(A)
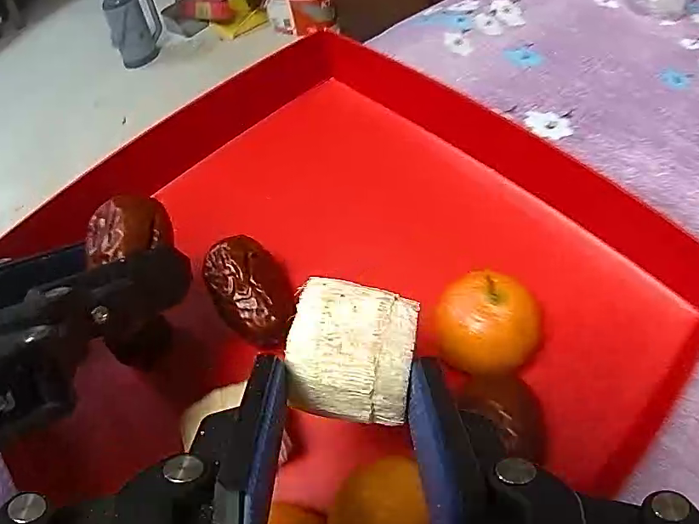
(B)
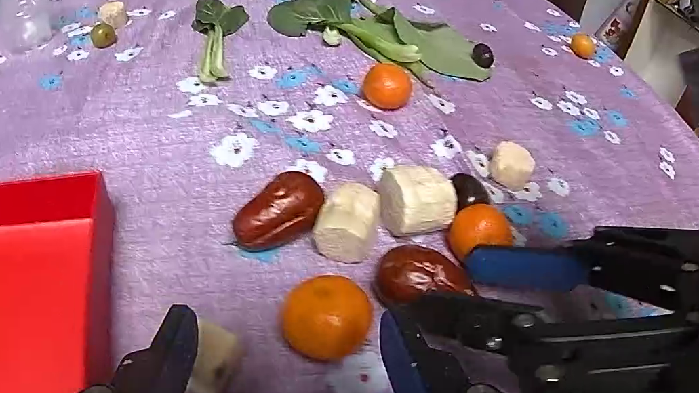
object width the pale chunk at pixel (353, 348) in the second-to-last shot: 3.1 centimeters
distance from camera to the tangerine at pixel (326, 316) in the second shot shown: 15.3 centimeters
